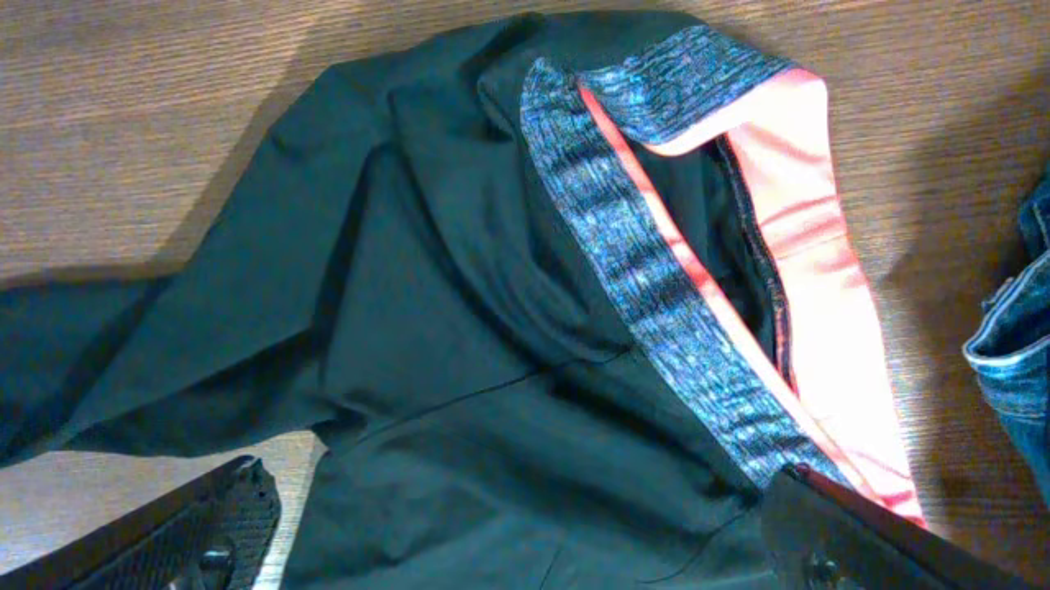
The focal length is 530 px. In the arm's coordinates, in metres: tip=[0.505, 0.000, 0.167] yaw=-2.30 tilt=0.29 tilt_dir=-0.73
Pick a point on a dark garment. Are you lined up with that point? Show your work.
Dark garment: at (1008, 346)
Going straight down, the gripper lands at: (522, 317)
Gap right in the image ≈ 0.212 m
Gap up in the image ≈ -0.006 m
Image right, in the arm's axes = (cos(yaw), sin(yaw)) = (cos(-2.30), sin(-2.30)) = (-0.666, -0.746)
Image up, in the arm's axes = (-sin(yaw), cos(yaw)) = (0.746, -0.666)
Move = gap right · image right + gap up · image up = 0.212 · (-0.666, -0.746) + (-0.006) · (0.746, -0.666) = (-0.146, -0.154) m
Target = tip + move = (0.505, 0.000) + (-0.146, -0.154) = (0.359, -0.154) m
Distance to move = √((-0.146)² + (-0.154)²) = 0.212 m
Lined up (within 0.02 m)? 0.212 ≥ 0.02, so no
